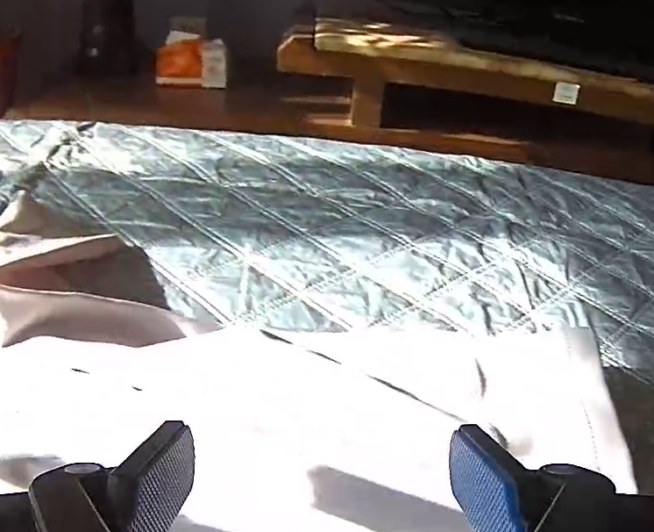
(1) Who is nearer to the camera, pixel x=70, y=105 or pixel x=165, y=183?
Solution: Pixel x=165, y=183.
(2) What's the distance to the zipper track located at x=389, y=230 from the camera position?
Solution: I don't see a zipper track.
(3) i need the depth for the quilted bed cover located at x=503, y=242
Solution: 43.7 centimeters.
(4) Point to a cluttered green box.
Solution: The camera can't see the cluttered green box from here.
